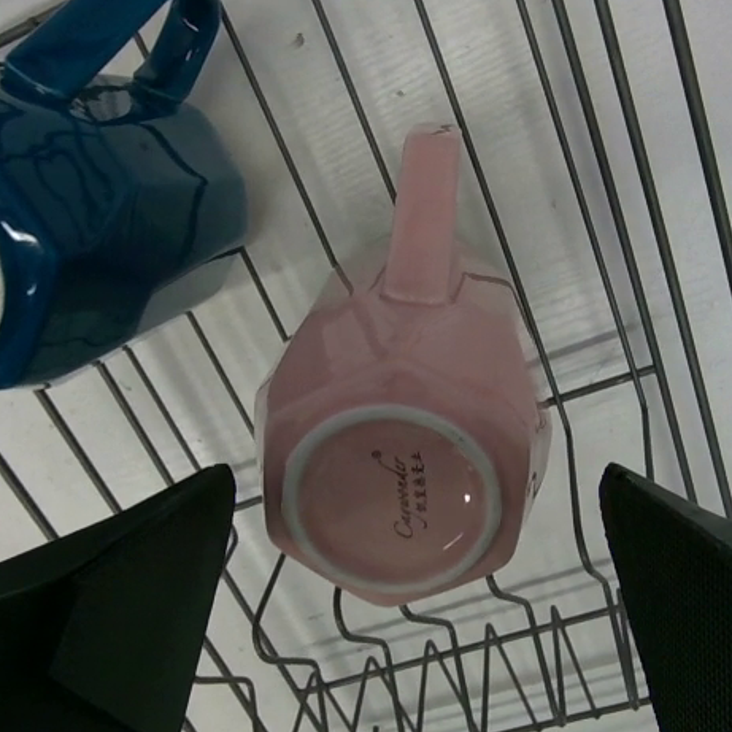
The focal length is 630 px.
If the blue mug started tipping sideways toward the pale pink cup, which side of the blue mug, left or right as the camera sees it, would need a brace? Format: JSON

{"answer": "right"}

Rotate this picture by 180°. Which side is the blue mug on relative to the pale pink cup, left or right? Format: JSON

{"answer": "right"}

